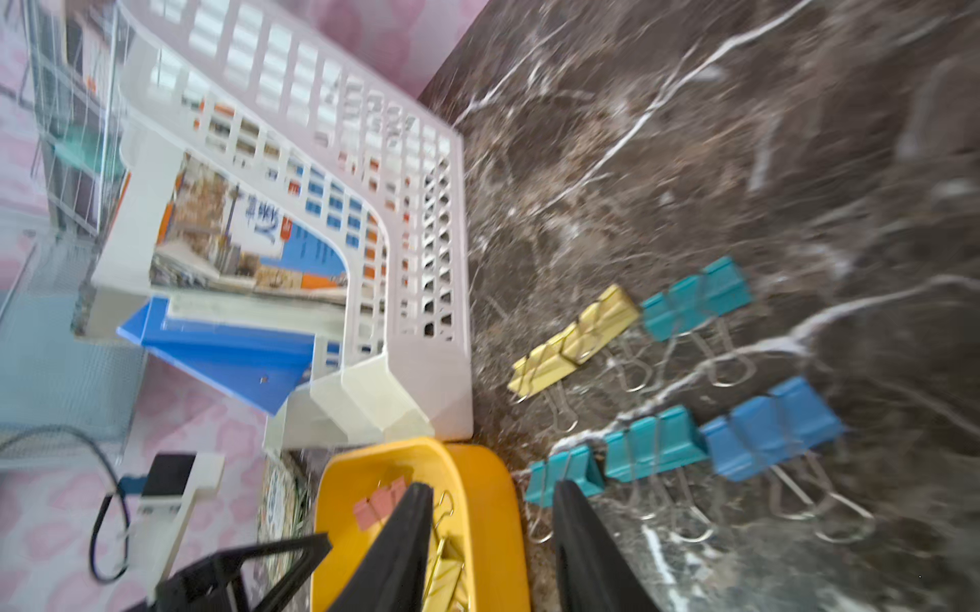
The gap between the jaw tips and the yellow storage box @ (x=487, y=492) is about 6.0 in.
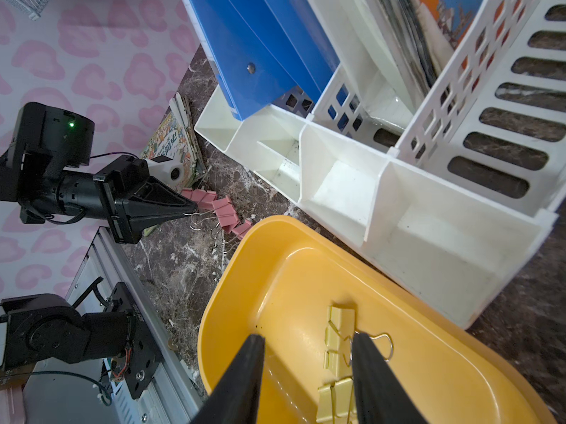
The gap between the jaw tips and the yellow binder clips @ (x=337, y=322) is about 5.3 in.
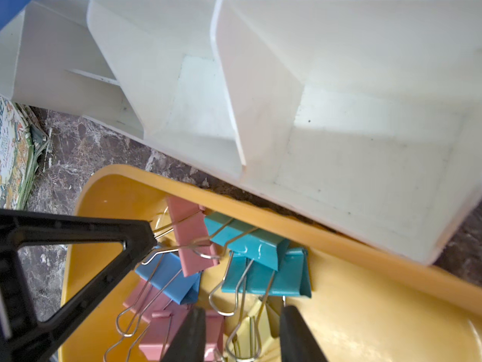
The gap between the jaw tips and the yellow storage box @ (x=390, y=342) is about 3.5 in.
